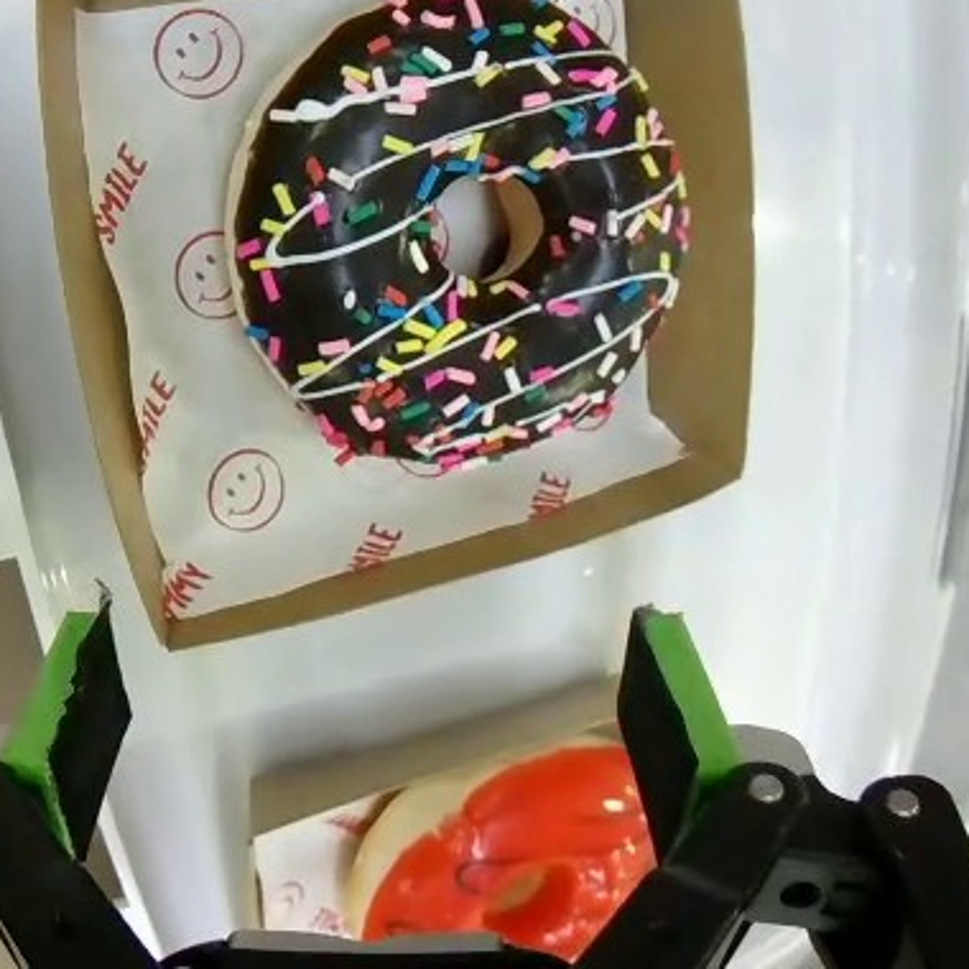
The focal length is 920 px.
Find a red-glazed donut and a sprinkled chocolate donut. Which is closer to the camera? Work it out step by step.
Red-glazed donut: at (541, 852), depth ≈ 21.3 cm
Sprinkled chocolate donut: at (467, 77), depth ≈ 15.4 cm
Depths: 15.4 < 21.3
Closer: sprinkled chocolate donut
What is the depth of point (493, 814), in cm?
20.8
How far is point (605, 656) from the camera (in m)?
0.25
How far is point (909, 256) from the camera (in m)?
0.26
